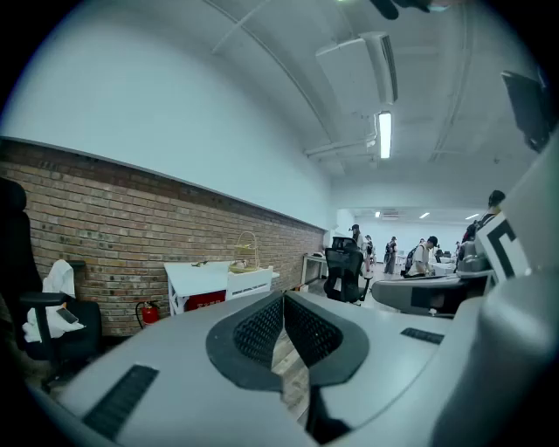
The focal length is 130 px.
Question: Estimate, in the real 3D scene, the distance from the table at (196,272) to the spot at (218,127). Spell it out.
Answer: One hundred thirty-one centimetres.

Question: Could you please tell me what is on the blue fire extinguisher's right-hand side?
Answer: The fire extinguisher is actually red; a white table is there.

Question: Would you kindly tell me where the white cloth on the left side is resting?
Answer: The white cloth is on the black office chair.

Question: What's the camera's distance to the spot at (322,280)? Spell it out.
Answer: Three hundred twenty-eight centimetres.

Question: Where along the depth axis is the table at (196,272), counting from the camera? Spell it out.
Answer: Eighty-three centimetres.

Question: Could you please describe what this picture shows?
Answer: It shows a wide-angle view of an indoor workspace with a brick and white wall, office chairs, white tables and several people in the background, with gripper jaws in the foreground.

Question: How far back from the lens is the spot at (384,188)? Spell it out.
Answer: Two hundred seventy-eight centimetres.

